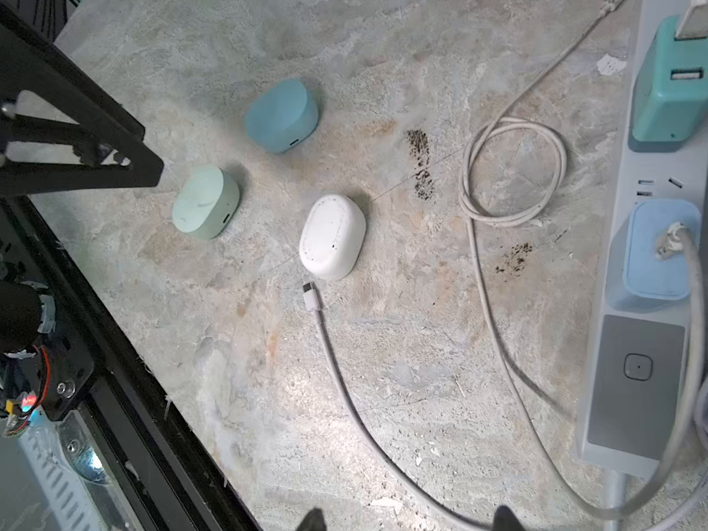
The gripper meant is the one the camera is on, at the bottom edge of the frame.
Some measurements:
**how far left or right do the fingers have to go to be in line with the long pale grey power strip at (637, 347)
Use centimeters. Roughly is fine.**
About 12 cm right.

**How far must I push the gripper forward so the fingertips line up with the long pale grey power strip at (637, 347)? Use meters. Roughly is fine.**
0.11 m ahead.

